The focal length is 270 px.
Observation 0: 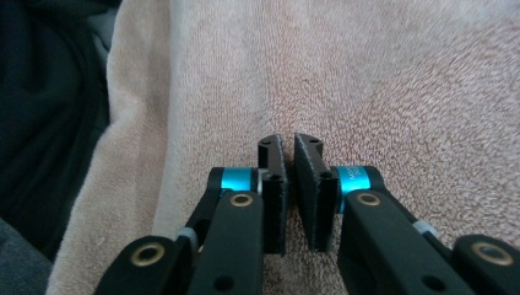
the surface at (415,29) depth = 13.8 centimeters
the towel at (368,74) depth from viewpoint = 13.3 centimeters
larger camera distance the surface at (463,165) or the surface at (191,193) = the surface at (191,193)
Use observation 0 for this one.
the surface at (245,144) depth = 12.8 centimeters
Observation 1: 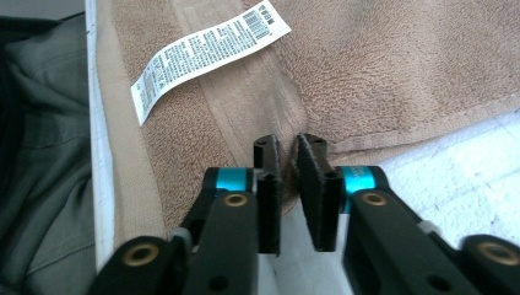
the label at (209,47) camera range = 16.5 centimeters
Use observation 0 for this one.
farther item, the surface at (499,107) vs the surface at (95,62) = the surface at (95,62)
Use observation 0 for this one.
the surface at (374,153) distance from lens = 11.1 centimeters
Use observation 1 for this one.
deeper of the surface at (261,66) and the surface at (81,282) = the surface at (81,282)
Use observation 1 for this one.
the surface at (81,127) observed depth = 26.4 centimeters
